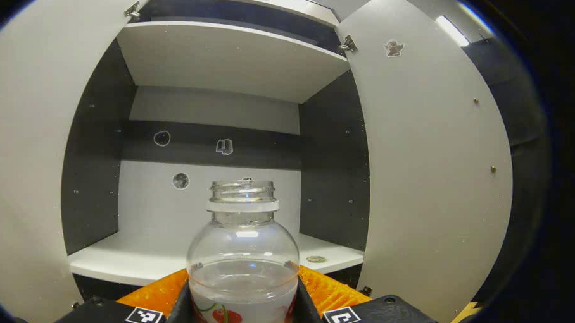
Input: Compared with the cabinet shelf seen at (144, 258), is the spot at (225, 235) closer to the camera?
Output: yes
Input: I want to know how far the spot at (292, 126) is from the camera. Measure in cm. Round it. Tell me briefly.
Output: 58cm from the camera.
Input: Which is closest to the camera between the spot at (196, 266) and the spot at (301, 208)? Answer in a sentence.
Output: The spot at (196, 266) is closest.
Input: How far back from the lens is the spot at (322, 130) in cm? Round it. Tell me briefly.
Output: Roughly 49cm from the viewpoint.
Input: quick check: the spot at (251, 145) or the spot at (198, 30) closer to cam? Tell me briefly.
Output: The spot at (198, 30), I think.
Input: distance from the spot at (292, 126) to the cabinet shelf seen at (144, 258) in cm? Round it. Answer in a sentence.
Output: It's about 51cm.
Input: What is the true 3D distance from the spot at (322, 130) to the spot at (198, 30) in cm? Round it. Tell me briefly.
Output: 37cm
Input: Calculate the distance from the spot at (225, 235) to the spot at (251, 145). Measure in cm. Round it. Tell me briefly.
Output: Straight line: 44cm.
